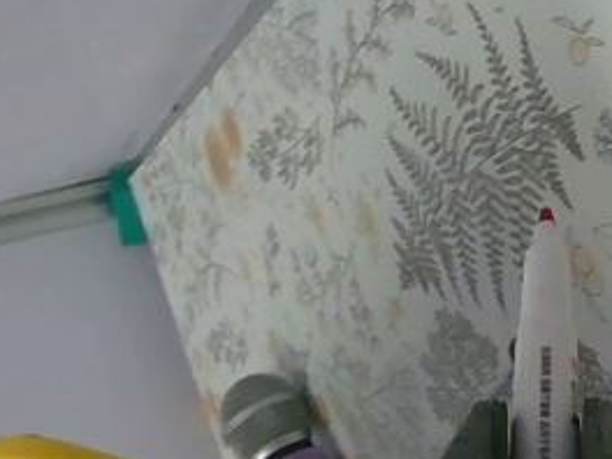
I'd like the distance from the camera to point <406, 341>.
44.8cm.
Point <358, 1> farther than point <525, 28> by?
9.7cm.
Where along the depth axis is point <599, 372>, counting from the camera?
31.5cm.
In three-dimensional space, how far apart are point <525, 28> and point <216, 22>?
26.1cm.
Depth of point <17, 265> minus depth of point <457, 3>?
56.9cm.
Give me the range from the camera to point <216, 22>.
54.1cm.
